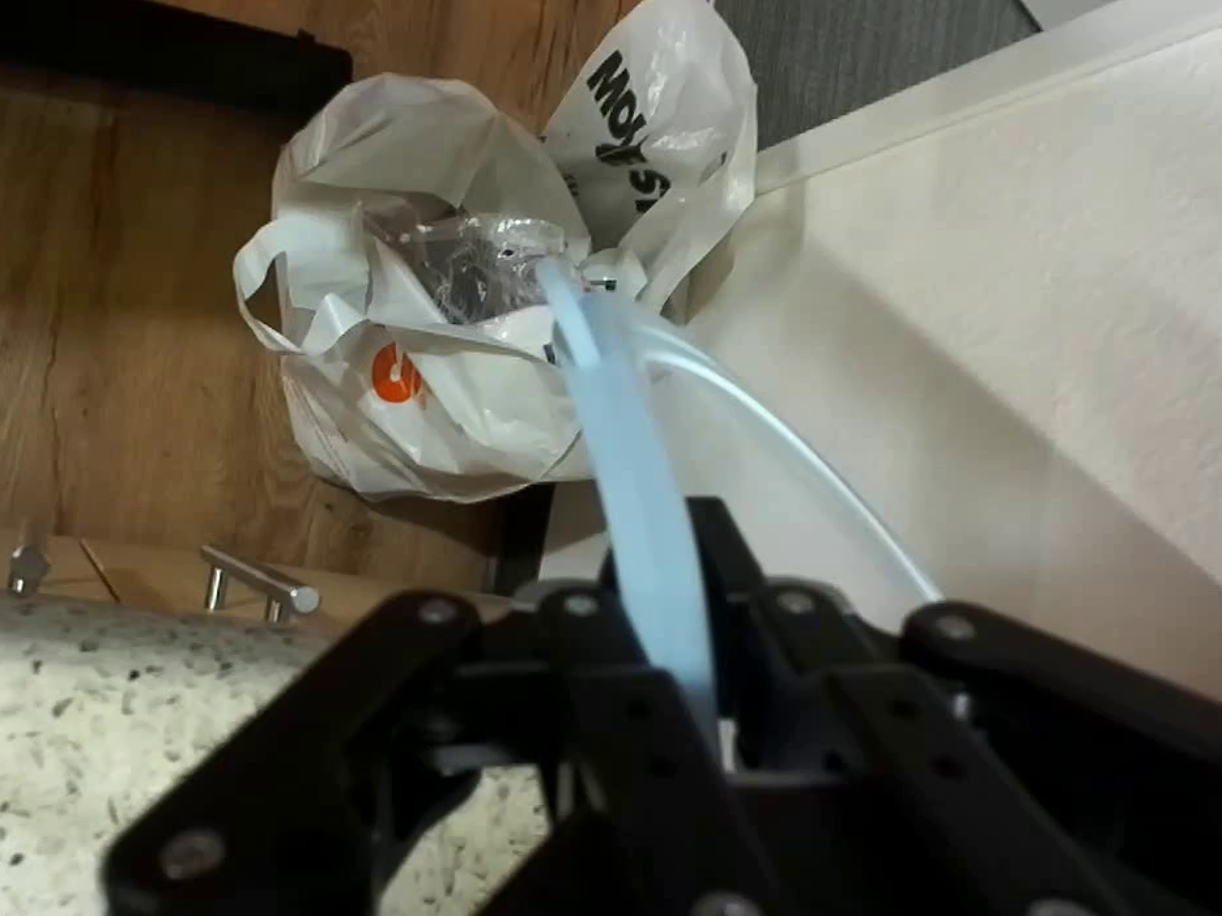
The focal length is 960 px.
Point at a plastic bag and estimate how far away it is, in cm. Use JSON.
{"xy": [418, 187], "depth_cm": 73.2}
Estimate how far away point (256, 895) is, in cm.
8.3
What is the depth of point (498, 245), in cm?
71.9
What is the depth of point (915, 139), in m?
0.680
